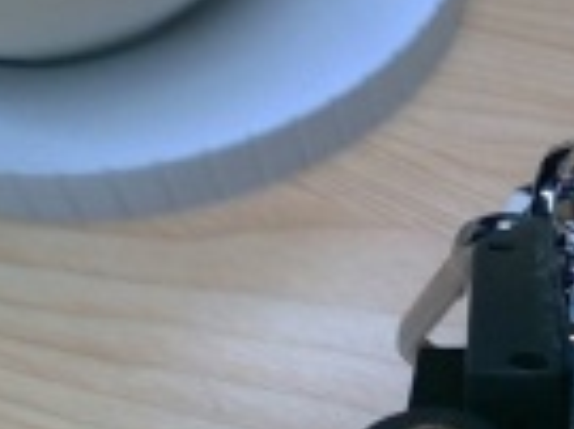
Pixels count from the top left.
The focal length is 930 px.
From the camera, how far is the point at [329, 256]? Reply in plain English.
It's 0.201 m away.
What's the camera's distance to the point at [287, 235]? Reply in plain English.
About 0.207 m.
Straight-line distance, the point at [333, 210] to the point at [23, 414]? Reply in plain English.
roughly 0.073 m
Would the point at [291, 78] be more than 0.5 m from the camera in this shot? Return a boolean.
false
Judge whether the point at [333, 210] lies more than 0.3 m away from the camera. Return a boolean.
false
